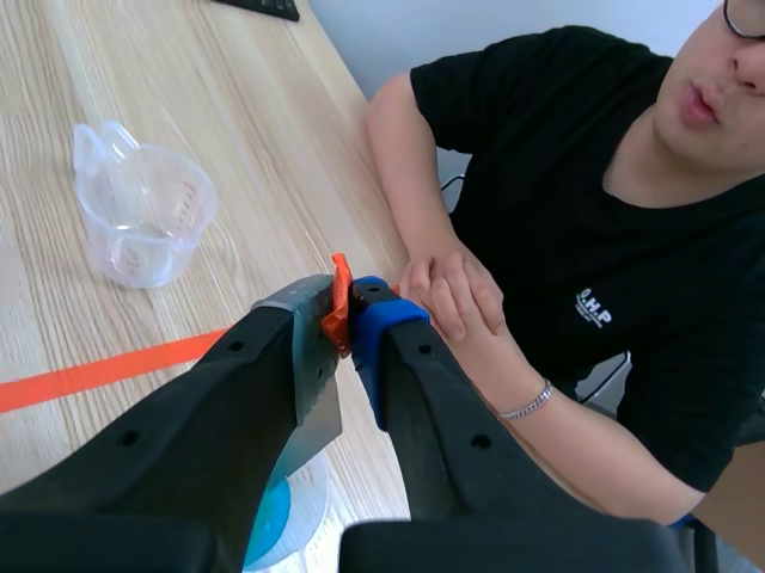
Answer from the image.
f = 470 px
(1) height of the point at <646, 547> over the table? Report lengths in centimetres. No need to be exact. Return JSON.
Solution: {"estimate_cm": 35}
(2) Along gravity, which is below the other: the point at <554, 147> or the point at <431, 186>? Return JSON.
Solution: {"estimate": "point at <431, 186>"}
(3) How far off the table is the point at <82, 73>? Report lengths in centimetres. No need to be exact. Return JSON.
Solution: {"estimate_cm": 0}
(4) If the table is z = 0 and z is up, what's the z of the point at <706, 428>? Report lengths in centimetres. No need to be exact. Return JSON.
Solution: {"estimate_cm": 13}
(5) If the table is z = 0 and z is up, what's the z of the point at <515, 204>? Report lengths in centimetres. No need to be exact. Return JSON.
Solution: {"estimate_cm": 9}
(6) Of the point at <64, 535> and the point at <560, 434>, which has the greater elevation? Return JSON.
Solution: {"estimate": "point at <64, 535>"}
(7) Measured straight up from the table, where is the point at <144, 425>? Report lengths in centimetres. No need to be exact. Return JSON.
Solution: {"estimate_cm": 31}
